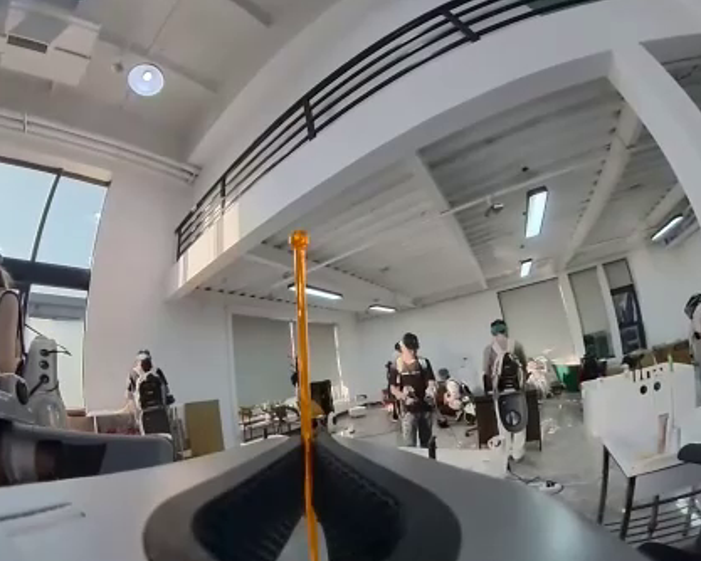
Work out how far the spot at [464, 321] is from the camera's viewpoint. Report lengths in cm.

~542.9 centimeters.

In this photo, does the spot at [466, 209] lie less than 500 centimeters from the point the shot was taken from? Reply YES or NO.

YES.

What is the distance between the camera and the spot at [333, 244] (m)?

~3.342 meters.

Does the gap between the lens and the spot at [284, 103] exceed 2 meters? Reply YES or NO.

YES.

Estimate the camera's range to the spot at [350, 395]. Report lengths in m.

~5.933 meters.

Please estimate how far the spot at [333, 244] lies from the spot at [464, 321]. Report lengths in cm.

~371.0 centimeters.

